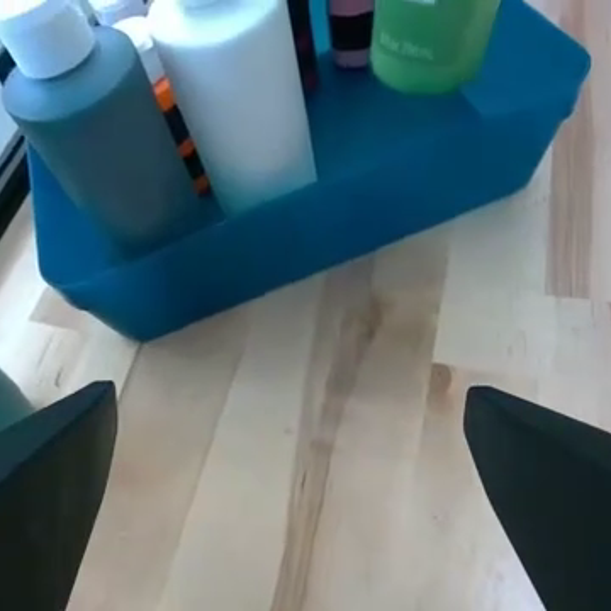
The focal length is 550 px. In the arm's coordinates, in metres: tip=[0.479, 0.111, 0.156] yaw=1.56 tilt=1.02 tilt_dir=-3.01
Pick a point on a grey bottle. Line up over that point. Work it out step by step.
Grey bottle: at (94, 136)
Going straight down, the gripper lands at: (345, 564)
Error right in the picture ≈ -0.061 m
Error up in the picture ≈ 0.107 m
Picture right, in the arm's axes = (cos(yaw), sin(yaw)) = (cos(1.56), sin(1.56)) = (0.011, 1.000)
Picture up, in the arm's axes = (-sin(yaw), cos(yaw)) = (-1.000, 0.011)
Move = error right · picture right + error up · picture up = -0.061 · (0.011, 1.000) + 0.107 · (-1.000, 0.011) = (-0.108, -0.060) m
Target = tip + move = (0.479, 0.111) + (-0.108, -0.060) = (0.371, 0.051) m
Distance to move = √((-0.108)² + (-0.060)²) = 0.124 m
Already lined up (within 0.02 m)? 0.124 ≥ 0.02, so no
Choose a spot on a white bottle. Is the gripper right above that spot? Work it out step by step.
White bottle: at (229, 85)
Going straight down, the gripper lands at: (345, 564)
Error right in the picture ≈ -0.015 m
Error up in the picture ≈ 0.128 m
Picture right, in the arm's axes = (cos(yaw), sin(yaw)) = (cos(1.56), sin(1.56)) = (0.011, 1.000)
Picture up, in the arm's axes = (-sin(yaw), cos(yaw)) = (-1.000, 0.011)
Move = error right · picture right + error up · picture up = -0.015 · (0.011, 1.000) + 0.128 · (-1.000, 0.011) = (-0.128, -0.014) m
Target = tip + move = (0.479, 0.111) + (-0.128, -0.014) = (0.351, 0.097) m
Distance to move = √((-0.128)² + (-0.014)²) = 0.129 m
Lined up (within 0.02 m)? 0.129 ≥ 0.02, so no
